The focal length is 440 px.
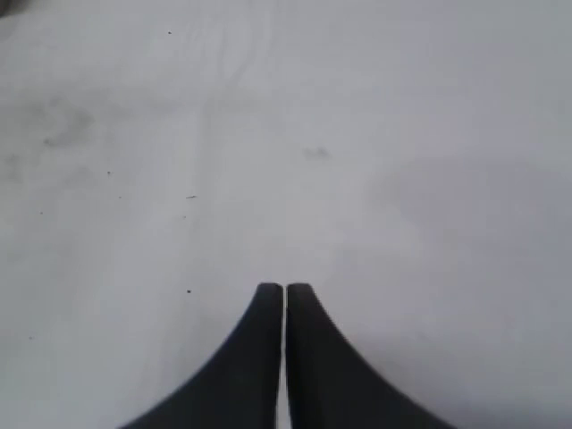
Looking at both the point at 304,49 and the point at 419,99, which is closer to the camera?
the point at 419,99

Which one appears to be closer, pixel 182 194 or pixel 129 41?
pixel 182 194

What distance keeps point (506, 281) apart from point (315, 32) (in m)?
0.189

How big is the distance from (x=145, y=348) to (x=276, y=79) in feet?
0.539

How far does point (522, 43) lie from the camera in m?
0.266

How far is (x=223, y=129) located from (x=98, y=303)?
10.8 centimetres

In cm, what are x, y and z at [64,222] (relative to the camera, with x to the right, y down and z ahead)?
(-10.8, 1.3, 21.4)

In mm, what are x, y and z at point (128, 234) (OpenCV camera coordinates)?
(-75, 19, 208)

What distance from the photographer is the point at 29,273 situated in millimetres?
200

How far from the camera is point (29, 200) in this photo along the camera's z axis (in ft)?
0.732

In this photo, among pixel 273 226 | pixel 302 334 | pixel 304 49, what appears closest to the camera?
pixel 302 334

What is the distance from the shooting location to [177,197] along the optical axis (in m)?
0.218

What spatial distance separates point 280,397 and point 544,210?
0.143m

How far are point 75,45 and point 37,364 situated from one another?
208mm

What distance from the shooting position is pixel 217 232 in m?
0.205

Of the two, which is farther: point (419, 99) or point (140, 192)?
point (419, 99)

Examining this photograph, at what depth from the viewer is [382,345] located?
0.171m

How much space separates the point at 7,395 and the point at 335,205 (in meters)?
0.156

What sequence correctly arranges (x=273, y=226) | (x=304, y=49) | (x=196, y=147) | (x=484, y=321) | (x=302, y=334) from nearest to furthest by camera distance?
(x=302, y=334) < (x=484, y=321) < (x=273, y=226) < (x=196, y=147) < (x=304, y=49)

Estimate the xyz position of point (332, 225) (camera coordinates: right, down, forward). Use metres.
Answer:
(0.021, 0.014, 0.203)

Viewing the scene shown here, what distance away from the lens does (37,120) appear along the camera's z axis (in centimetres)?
25.5

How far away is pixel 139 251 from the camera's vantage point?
0.663 feet

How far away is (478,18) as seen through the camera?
0.283 meters
